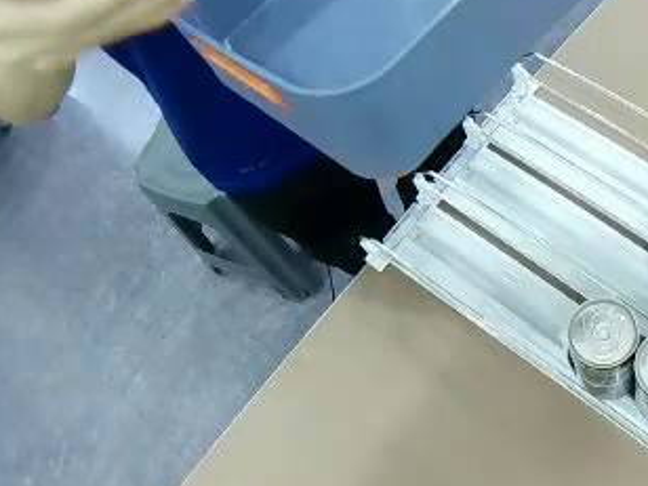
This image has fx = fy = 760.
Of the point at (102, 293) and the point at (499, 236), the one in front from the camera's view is the point at (499, 236).
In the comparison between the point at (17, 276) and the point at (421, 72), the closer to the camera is the point at (421, 72).
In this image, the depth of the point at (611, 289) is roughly 24 inches.
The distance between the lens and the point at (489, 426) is 24 inches.
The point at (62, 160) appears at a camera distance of 88 inches.
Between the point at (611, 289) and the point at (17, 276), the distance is 74 inches.
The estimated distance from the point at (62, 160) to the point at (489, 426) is 75 inches.
